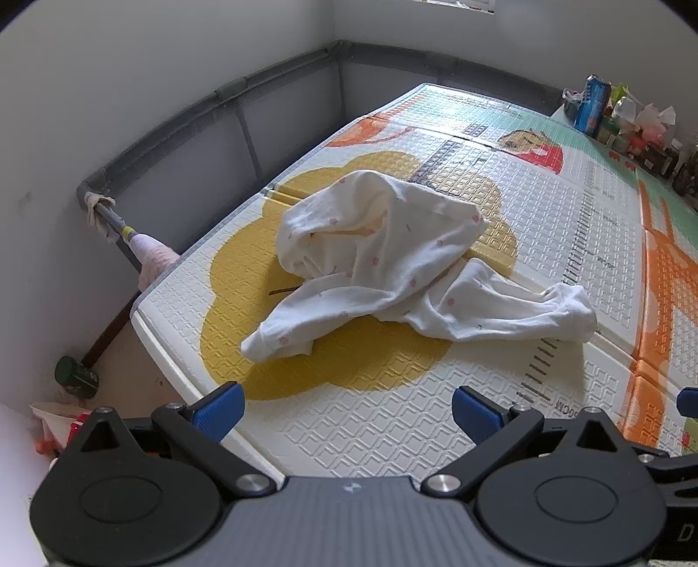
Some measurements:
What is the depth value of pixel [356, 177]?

Approximately 0.293 meters

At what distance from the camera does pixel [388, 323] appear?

Approximately 0.314 meters

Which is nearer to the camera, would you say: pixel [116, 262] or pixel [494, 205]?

Pixel [494, 205]

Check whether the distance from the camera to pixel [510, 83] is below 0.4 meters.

No

